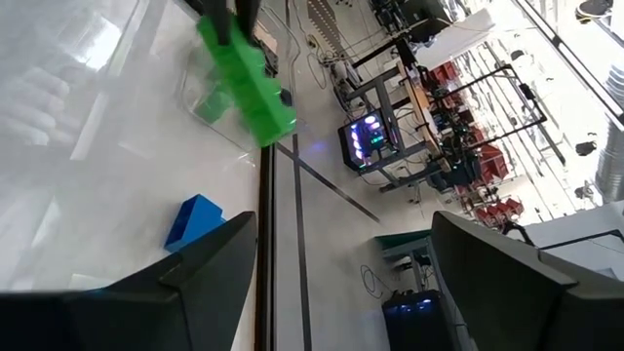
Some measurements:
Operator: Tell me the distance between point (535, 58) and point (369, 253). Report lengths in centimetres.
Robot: 321.4 centimetres
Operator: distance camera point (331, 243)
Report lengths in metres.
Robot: 2.386 metres
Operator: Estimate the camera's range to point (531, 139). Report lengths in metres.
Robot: 3.920 metres
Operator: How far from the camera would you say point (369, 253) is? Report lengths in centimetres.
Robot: 289.2 centimetres
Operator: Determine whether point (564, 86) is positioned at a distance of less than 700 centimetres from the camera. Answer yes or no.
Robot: Yes
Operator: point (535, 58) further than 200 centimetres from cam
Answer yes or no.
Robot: Yes
